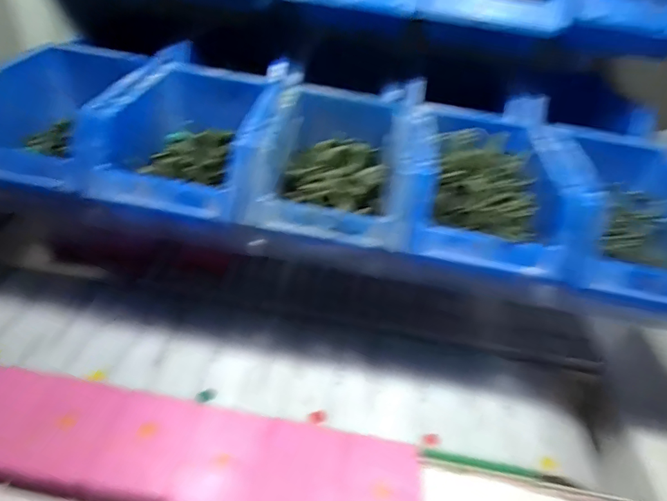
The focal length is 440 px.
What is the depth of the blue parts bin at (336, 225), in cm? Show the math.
Edge pixels: (251, 172), (414, 172)
Physical size ≈ 14.3 cm
Apparent size = 414 - 251 = 163 px
Depth = focal length × physical size / apparent size = 440 × 14.3 / 163 = 38.6 cm
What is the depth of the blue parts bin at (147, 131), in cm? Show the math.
Edge pixels: (186, 43), (136, 207)
Physical size ≈ 15.9 cm
Apparent size = √((186 - 136)² + (207 - 43)²) = 171 px
Depth = focal length × physical size / apparent size = 440 × 15.9 / 171 = 40.9 cm
